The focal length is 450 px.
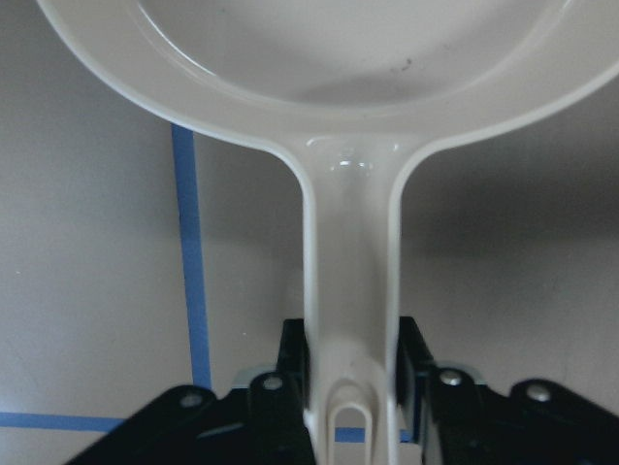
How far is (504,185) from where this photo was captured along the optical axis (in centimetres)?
20.0

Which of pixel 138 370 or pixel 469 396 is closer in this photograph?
pixel 469 396

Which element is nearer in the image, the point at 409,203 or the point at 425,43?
the point at 425,43

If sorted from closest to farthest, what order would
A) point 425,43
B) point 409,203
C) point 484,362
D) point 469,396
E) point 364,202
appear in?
point 469,396 → point 364,202 → point 425,43 → point 409,203 → point 484,362

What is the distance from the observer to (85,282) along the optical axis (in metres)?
0.227

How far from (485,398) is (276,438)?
5.0 cm

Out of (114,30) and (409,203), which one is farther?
(409,203)

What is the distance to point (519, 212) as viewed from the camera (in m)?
0.203

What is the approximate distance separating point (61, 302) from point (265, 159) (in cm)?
12.8

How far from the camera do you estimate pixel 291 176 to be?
20.6 cm

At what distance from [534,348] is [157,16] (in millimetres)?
227

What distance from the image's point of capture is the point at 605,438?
86 mm

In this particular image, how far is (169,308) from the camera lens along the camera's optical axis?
0.749 ft

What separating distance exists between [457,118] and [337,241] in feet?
0.214

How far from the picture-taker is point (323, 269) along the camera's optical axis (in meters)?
0.155

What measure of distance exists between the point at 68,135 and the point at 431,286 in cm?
18.2

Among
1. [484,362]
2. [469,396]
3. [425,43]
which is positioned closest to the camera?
[469,396]

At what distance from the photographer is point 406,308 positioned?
0.722ft

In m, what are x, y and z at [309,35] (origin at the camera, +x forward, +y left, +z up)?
(0.182, 0.000, 0.079)

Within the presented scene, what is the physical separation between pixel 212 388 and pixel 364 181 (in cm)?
14.8

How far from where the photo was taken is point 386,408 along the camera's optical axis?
0.148 meters

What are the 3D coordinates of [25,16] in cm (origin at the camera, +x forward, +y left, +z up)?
(19.3, 12.1, 9.2)

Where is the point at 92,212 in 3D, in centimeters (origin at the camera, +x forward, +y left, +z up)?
(21.7, 10.3, 1.0)
